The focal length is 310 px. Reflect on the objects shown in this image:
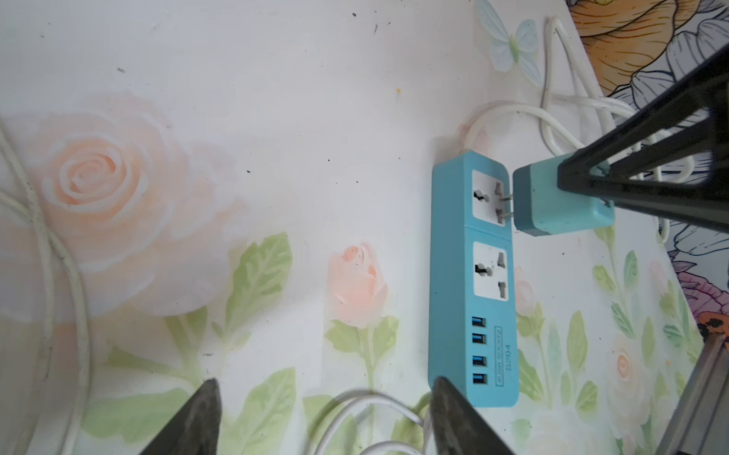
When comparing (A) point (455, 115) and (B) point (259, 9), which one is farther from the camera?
(A) point (455, 115)

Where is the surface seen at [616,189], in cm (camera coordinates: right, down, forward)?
(13.0, -1.9, 17.8)

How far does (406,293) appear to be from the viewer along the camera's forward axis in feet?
0.725

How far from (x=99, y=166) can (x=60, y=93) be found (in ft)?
0.124

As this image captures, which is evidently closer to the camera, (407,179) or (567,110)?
(407,179)

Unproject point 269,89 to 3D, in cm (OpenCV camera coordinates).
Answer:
(-6.2, -8.4, 19.3)

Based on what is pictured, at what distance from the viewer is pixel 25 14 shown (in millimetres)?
131

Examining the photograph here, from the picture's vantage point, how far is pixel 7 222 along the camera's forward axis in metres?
0.116

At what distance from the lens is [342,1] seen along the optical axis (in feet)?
0.786

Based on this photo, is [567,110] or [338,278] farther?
[567,110]

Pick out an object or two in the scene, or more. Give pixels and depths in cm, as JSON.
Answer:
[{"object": "blue power strip", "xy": [471, 291], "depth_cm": 21.1}]

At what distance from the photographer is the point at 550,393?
285 mm

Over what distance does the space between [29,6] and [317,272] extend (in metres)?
0.194

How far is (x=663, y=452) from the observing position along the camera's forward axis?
14.30 inches

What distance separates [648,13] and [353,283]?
0.545 meters

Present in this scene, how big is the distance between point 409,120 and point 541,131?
0.182 metres

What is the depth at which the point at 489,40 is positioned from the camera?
1.107ft

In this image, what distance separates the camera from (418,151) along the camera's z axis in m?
0.252
